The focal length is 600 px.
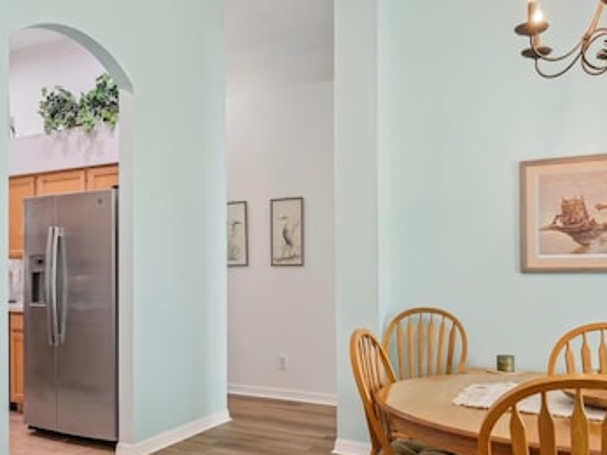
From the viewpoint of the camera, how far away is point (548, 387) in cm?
152

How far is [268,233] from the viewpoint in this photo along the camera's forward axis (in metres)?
5.76

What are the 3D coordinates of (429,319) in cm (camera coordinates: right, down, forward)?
(78, 59, 394)

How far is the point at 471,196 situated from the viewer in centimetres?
392

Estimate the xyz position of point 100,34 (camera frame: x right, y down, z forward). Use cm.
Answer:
(-120, -114, 343)

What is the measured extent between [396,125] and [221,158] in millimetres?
1341

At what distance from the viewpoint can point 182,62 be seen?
4.20 meters

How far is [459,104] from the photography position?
13.0 ft

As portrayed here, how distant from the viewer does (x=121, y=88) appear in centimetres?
371

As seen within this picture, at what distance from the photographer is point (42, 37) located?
511cm

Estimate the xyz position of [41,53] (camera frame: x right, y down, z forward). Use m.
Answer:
(-2.46, -1.64, 5.38)

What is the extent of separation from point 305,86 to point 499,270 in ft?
8.77

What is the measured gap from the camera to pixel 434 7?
4.06 metres

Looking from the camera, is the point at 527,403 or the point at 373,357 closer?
the point at 527,403

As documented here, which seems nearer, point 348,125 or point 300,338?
point 348,125

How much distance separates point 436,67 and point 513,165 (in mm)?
789

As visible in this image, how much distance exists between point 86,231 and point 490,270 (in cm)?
259

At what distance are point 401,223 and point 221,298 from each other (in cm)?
148

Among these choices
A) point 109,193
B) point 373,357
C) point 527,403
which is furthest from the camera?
point 109,193

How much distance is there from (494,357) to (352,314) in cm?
87

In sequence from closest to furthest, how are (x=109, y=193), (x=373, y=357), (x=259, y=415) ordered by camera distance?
1. (x=373, y=357)
2. (x=109, y=193)
3. (x=259, y=415)

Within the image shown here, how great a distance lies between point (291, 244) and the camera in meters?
5.65

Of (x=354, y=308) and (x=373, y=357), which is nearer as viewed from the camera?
(x=373, y=357)
